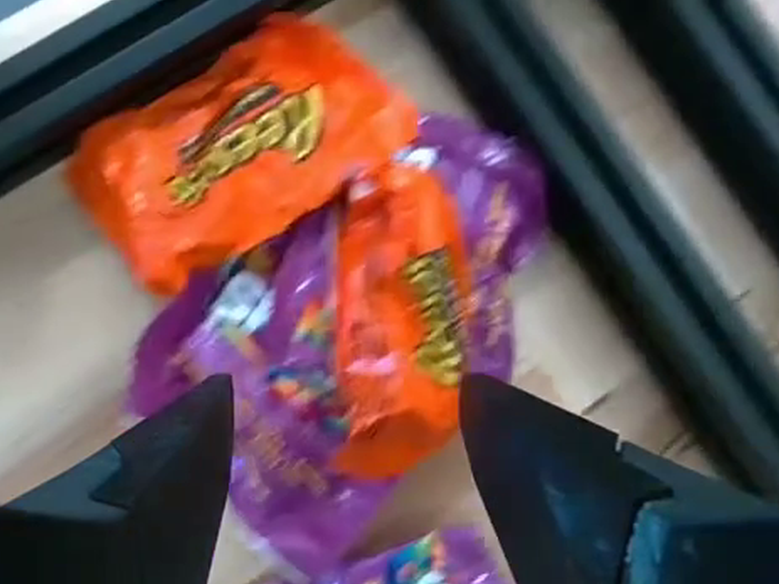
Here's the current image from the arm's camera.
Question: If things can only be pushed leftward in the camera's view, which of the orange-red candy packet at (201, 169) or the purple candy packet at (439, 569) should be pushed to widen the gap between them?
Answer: The orange-red candy packet.

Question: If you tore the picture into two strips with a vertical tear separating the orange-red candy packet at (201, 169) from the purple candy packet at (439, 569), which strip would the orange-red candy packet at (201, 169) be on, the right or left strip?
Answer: Left.

